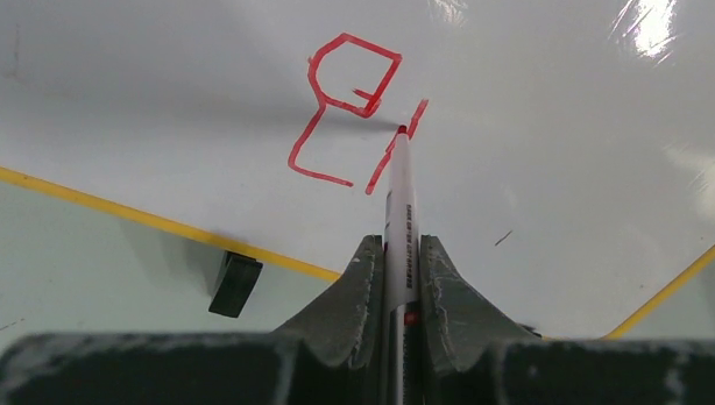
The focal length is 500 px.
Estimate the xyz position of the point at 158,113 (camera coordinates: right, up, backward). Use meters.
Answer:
(-0.067, 0.031, -0.179)

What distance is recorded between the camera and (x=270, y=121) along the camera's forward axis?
0.597 ft

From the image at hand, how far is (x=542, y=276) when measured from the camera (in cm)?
24.0

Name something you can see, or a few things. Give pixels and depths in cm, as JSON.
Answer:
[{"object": "white red-ink marker", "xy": [400, 196], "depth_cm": 15.5}]

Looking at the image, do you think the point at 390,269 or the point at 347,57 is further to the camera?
the point at 347,57

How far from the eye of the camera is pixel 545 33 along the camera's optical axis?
161 millimetres

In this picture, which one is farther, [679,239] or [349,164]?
[679,239]

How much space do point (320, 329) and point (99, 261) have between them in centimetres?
17.7

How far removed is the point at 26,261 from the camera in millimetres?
215

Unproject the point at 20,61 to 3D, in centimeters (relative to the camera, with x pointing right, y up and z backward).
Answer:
(-10.4, 4.4, -16.4)

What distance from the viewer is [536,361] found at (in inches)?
1.28

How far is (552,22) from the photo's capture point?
0.159 m

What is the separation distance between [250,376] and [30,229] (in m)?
0.220

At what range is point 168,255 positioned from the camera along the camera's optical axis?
0.761ft

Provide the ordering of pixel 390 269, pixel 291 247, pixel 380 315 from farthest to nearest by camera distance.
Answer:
pixel 291 247
pixel 390 269
pixel 380 315

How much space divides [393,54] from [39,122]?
4.78 inches

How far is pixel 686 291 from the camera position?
1.156 feet

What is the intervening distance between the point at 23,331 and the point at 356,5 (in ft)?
0.597
